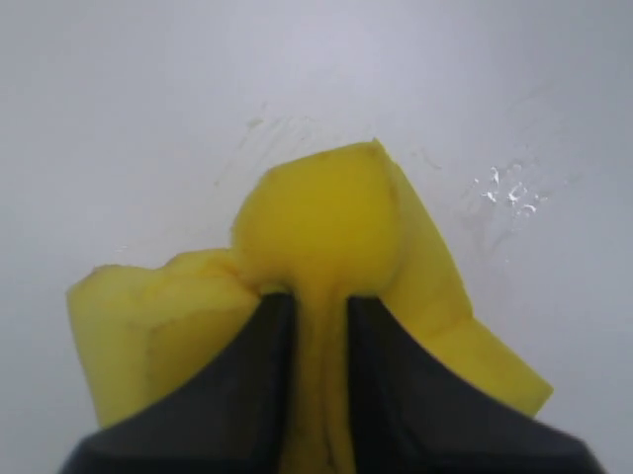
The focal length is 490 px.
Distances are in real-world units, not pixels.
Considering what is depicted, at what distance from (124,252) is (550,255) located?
15.2 cm

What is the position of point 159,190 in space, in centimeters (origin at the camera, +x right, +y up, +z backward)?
(-5.8, 0.9, -18.3)

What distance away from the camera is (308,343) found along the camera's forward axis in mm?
104

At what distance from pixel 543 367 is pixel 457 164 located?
0.248 ft

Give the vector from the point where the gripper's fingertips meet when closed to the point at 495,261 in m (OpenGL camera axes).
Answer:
(0.062, 0.016, -0.052)

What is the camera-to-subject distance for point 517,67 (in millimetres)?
180

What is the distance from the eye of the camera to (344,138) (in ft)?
0.592

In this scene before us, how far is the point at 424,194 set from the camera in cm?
17.6

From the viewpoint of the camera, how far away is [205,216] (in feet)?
0.590

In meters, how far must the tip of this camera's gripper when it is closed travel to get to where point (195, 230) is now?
0.080

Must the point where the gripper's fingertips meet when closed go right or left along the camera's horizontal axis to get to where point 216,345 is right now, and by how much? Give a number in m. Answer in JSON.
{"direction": "left", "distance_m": 0.024}

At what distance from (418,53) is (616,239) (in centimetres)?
9.6

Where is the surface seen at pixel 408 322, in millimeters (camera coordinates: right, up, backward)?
(24, -27, -123)

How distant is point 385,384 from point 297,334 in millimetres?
34

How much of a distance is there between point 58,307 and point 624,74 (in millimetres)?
222

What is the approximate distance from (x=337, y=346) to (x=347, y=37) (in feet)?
0.415

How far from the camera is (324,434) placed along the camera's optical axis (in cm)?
10.4

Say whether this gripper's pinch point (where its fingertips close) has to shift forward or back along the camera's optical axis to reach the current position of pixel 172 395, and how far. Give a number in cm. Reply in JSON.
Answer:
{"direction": "back", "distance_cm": 4.9}

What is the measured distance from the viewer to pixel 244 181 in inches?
7.12

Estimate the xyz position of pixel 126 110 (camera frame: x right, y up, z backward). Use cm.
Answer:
(-7.2, 4.0, -18.8)

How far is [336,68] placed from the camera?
0.185 meters

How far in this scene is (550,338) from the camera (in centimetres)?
16.7
